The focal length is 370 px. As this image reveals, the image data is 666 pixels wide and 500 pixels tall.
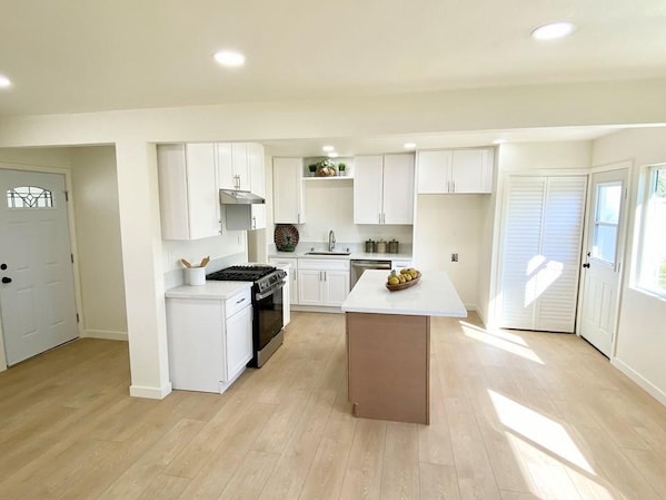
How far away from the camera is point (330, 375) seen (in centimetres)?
349

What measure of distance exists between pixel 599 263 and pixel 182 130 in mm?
4463

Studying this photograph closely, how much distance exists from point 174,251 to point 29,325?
2.05 m

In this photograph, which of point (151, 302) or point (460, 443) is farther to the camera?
point (151, 302)

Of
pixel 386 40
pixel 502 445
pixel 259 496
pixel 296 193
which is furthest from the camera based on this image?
pixel 296 193

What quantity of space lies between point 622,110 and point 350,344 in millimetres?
2328

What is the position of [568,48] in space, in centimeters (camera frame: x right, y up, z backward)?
(114, 97, -178)

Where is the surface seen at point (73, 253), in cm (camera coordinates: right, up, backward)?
(-308, -4, -436)

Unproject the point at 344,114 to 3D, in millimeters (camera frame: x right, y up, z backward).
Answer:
(78, 953, -2583)

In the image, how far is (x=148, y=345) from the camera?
309 cm

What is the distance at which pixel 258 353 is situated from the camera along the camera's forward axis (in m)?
3.61

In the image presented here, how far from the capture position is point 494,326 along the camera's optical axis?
476cm

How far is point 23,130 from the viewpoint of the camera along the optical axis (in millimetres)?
3050

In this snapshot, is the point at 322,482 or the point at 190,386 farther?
the point at 190,386

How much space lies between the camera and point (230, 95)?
253 centimetres

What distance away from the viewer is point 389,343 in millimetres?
2728

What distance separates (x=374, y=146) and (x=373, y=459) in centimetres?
356

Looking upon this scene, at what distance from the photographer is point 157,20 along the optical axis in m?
1.51

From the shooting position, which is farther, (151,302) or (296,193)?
(296,193)

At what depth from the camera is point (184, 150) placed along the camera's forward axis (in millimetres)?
3017

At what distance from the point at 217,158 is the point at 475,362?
3301 millimetres

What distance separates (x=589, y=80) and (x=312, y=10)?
1.82 meters

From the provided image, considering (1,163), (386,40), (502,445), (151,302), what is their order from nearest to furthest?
(386,40) < (502,445) < (151,302) < (1,163)
